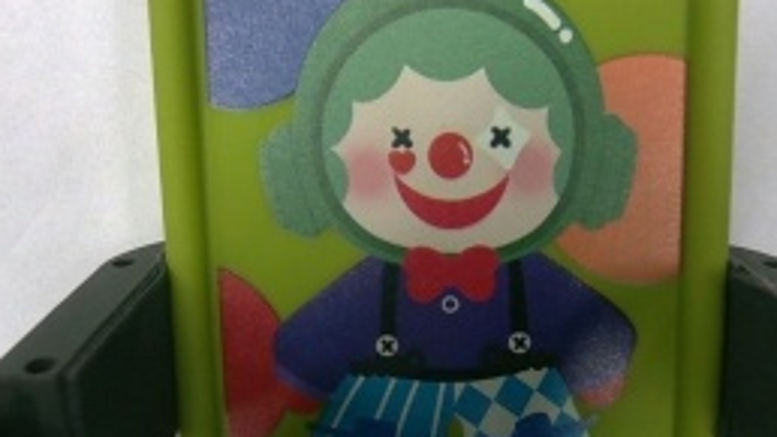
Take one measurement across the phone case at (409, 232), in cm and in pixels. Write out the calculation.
True span ≈ 6.6 cm
Endpoints: (167, 232), (724, 232)
Apparent span = 724 − 167 = 557 px
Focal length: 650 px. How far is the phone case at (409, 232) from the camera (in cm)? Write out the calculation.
Depth = focal length × true span / apparent span = 650 × 6.6 / 557 = 7.7 cm
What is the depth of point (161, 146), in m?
0.077
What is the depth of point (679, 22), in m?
0.074
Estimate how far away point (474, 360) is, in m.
0.080
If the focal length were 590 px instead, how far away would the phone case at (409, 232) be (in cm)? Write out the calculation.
Depth = focal length × true span / apparent span = 590 × 6.6 / 557 = 7.0 cm
